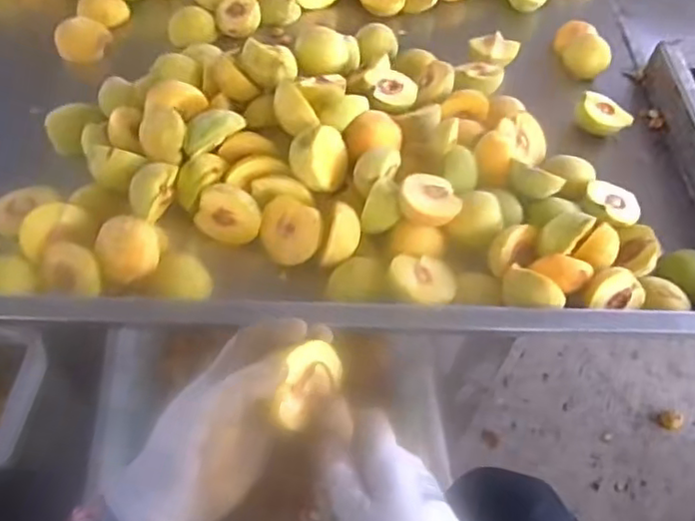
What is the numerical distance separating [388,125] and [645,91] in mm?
379

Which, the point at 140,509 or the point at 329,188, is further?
the point at 329,188

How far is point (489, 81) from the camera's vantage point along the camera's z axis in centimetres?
71.7

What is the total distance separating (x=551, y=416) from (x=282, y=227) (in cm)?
58.5

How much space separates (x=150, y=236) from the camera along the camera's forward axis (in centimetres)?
54.6

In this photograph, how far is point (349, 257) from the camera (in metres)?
0.58

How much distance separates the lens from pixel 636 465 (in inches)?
35.31

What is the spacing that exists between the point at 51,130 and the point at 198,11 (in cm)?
23.4

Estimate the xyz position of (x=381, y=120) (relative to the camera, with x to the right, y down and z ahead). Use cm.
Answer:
(3.4, -13.8, 61.4)

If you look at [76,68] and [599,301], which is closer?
[599,301]

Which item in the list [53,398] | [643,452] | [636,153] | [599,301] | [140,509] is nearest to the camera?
[140,509]

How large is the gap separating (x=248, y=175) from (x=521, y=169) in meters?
0.27

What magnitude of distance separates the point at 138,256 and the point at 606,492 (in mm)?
730

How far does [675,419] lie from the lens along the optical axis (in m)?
0.93

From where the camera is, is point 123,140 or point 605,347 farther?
point 605,347

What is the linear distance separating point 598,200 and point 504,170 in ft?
0.32

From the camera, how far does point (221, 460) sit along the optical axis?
38.0cm

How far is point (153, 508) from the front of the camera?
0.36 metres

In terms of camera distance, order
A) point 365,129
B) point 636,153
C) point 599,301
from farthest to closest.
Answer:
point 636,153 → point 365,129 → point 599,301

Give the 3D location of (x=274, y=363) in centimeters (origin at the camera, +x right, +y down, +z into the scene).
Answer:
(-4.6, 6.5, 39.7)

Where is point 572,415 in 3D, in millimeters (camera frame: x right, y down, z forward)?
(345, 238, 939)

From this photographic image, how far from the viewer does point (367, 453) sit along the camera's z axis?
0.40 metres

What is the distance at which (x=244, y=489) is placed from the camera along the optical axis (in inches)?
15.48
